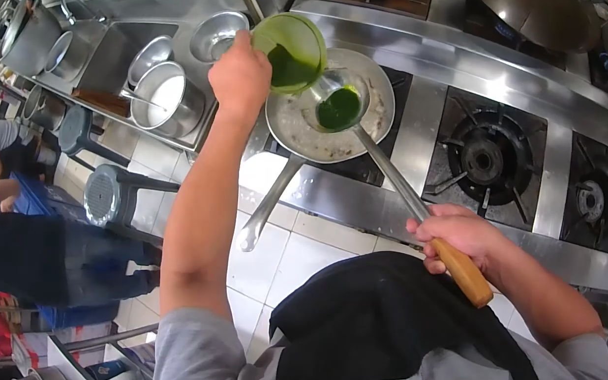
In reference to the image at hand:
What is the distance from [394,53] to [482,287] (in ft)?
2.453

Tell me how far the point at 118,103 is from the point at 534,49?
169.5 centimetres

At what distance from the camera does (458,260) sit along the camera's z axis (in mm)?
309

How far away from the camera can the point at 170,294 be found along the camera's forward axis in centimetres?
30.5

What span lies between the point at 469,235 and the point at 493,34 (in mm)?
640

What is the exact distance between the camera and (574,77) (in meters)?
0.513

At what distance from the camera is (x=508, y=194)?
2.054 feet

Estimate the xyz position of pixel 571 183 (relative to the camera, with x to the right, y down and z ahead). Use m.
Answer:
(0.698, 0.011, 0.566)

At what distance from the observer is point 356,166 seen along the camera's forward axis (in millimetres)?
694

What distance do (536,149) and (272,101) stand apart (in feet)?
2.265

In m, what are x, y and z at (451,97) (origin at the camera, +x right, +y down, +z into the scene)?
(0.373, -0.227, 0.678)

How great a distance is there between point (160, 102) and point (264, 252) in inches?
40.72

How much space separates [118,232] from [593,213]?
185.2 cm

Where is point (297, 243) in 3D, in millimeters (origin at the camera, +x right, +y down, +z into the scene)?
(-33, 273, 1534)

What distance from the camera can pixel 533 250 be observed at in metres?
0.579

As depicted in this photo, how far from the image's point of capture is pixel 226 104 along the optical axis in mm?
419

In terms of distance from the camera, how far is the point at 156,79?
710mm

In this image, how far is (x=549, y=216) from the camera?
56.9 centimetres
